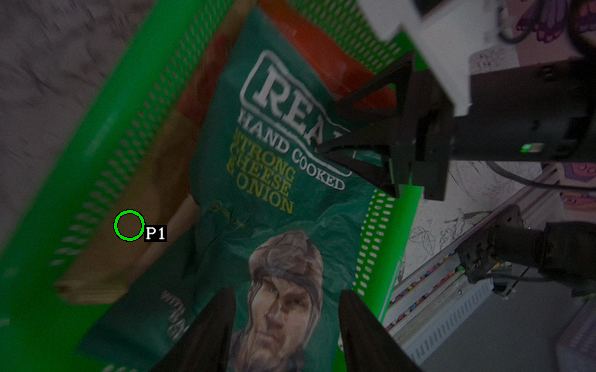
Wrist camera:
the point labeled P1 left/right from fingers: left by 0.125 meters
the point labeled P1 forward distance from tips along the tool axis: 0.070 meters
